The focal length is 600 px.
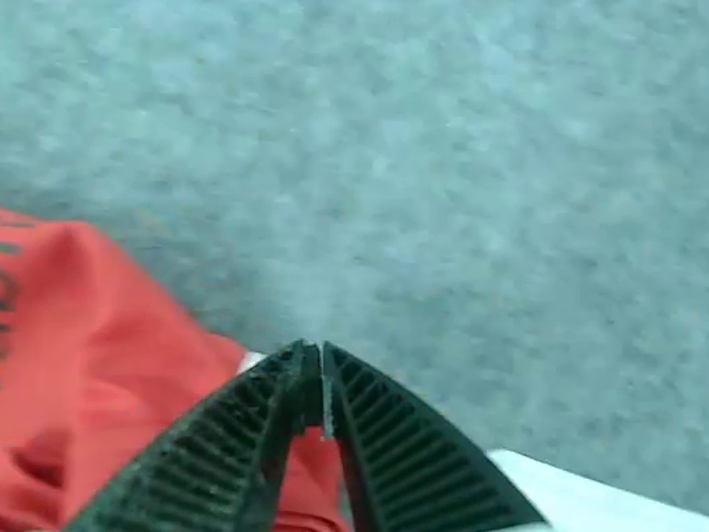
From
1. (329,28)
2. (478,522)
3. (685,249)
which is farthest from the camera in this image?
(685,249)

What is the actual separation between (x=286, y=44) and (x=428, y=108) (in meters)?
0.041

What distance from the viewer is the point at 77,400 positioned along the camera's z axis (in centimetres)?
13.0

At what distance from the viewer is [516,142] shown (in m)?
0.171

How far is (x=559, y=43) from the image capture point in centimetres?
17.1

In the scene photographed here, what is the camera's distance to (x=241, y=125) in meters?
0.158

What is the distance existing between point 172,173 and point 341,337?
0.062 meters

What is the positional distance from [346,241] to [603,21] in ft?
0.316

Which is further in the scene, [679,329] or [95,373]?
[679,329]

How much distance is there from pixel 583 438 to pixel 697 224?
0.073 metres

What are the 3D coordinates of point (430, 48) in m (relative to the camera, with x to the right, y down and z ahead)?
(0.021, -0.059, 0.165)

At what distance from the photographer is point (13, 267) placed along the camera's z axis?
135 mm

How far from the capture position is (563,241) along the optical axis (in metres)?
0.175

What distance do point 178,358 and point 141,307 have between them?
0.014 meters

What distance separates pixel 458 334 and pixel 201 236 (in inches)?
2.98

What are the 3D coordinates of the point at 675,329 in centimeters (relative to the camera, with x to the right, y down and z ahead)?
(9.7, 1.9, 18.2)

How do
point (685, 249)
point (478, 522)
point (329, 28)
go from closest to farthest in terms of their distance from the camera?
point (478, 522), point (329, 28), point (685, 249)

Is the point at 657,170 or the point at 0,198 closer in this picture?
the point at 0,198

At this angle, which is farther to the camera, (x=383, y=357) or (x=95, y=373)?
(x=383, y=357)

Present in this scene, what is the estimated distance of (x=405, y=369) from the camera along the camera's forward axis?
169 millimetres

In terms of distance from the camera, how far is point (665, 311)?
0.182m

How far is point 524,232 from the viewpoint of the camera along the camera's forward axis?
17.3cm

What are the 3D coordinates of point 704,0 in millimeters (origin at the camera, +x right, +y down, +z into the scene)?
(102, -78, 178)
